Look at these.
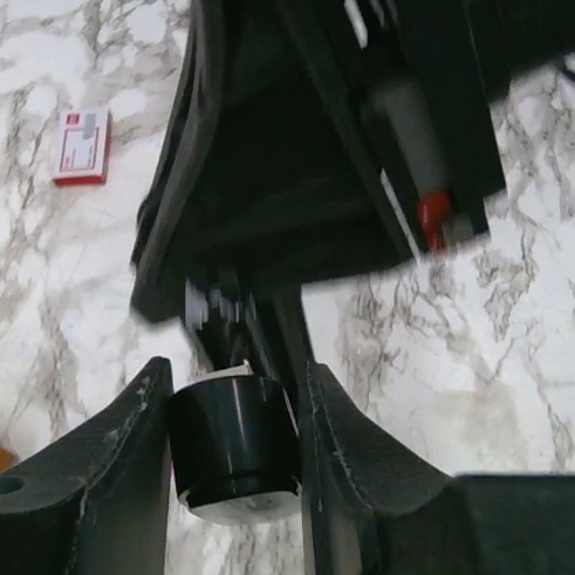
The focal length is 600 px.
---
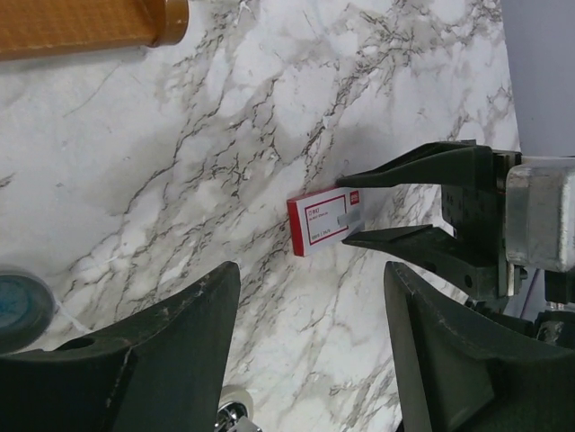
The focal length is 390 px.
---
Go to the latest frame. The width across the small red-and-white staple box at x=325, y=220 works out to 1.6 in.
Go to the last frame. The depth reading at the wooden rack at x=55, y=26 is 5.5 in.
